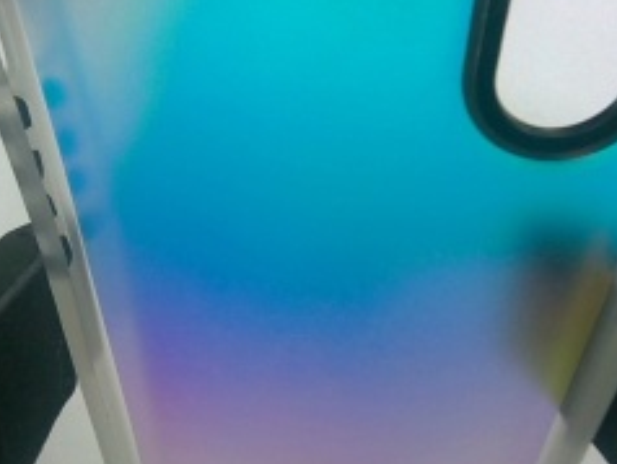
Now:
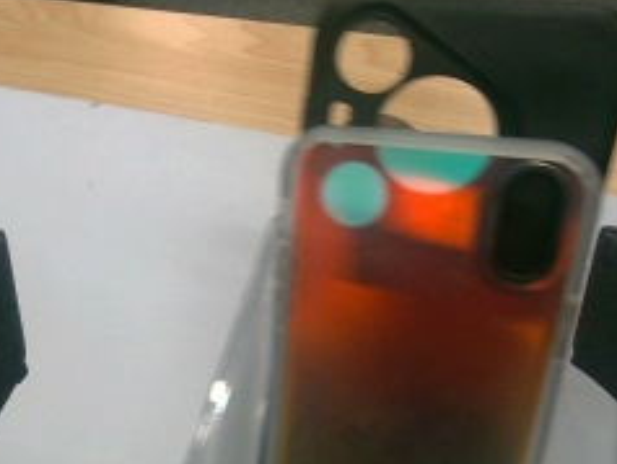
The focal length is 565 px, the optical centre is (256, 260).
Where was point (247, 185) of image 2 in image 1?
out of view
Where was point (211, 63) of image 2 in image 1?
out of view
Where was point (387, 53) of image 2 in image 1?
out of view
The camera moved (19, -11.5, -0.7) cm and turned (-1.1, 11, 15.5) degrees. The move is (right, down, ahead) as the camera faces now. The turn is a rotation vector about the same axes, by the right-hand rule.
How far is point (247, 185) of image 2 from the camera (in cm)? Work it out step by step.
Same point in image 1: out of view, so can't triangulate
Estimated depth ≈ 26.7 cm
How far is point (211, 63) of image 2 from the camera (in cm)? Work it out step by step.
Same point in image 1: out of view, so can't triangulate
Estimated depth ≈ 34.1 cm
